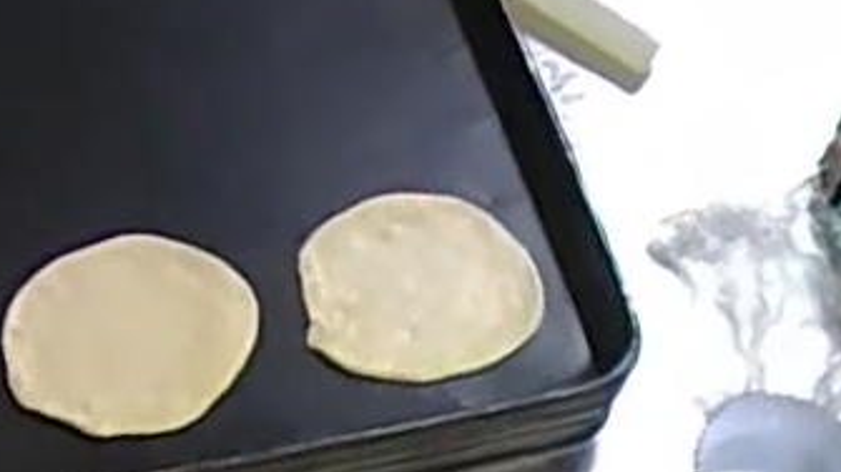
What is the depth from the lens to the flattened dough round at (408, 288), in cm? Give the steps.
Edge pixels: (300, 287), (544, 287)
Physical size across the view ≈ 12.2 cm
Size in pixels = 544 - 300 = 244 px
Focal length ≈ 1470 px
Depth = focal length × physical size / size in pixels = 1470 × 12.2 / 244 = 73.5 cm
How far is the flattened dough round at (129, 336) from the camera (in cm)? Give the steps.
Edge pixels: (0, 336), (258, 336)
Physical size across the view ≈ 12.3 cm
Size in pixels = 258 - 0 = 258 px
Depth = focal length × physical size / size in pixels = 1470 × 12.3 / 258 = 70.1 cm
